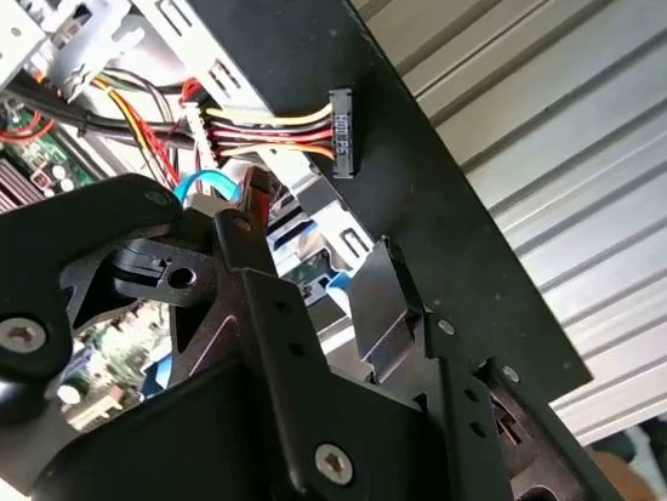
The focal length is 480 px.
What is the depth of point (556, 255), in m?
0.352
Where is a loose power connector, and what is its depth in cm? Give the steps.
Location: (340, 127)
Opposite edges: (340, 87), (344, 178)
Size in the image = √((344 - 340)² + (178 - 87)²) = 91 px
Actual size ≈ 2.4 cm
Distance from the camera = focal length × actual size / size in the image = 480 × 2.4 / 91 = 12.7 cm
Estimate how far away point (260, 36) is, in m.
0.135
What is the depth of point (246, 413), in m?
0.074
